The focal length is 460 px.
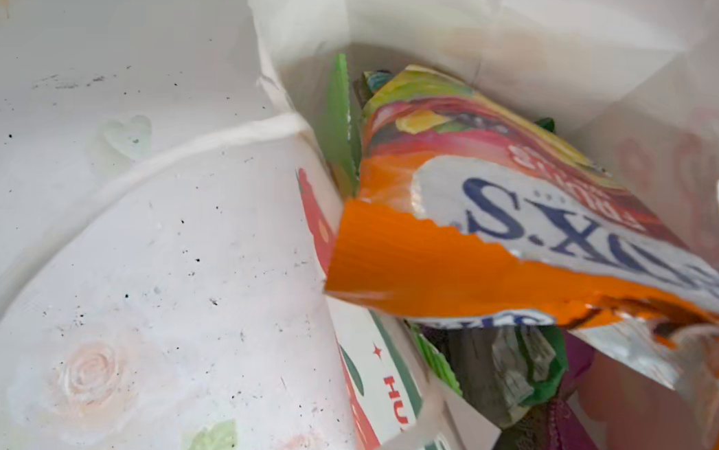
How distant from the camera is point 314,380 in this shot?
0.33m

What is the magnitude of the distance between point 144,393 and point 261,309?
9.1 centimetres

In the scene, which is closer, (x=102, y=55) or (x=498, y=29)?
(x=498, y=29)

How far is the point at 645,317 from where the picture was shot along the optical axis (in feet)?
0.34

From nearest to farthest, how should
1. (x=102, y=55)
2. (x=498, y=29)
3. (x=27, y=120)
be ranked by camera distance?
(x=498, y=29) < (x=27, y=120) < (x=102, y=55)

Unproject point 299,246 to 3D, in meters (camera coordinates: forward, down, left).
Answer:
(0.352, 0.015, 0.047)

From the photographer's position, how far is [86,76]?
0.34 m

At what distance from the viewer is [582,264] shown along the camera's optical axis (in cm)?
10.0

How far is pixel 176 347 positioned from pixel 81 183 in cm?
12.9

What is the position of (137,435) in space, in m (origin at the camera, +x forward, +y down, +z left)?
(0.302, 0.129, 0.146)

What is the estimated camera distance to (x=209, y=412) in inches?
12.35

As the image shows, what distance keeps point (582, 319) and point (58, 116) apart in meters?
0.37

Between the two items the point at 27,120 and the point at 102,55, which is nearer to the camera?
the point at 27,120

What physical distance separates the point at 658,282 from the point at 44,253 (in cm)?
34.7

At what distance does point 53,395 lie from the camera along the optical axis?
0.974 ft

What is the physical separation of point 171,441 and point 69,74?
0.846ft

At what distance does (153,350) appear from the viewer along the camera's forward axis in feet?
1.03

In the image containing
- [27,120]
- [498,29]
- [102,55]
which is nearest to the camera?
[498,29]

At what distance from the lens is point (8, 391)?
292mm

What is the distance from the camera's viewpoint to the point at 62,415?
0.29m

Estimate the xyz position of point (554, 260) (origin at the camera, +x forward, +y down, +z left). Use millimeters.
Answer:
(98, 7, -41)

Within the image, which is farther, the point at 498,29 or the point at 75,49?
the point at 75,49

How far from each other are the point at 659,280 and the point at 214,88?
33.7cm
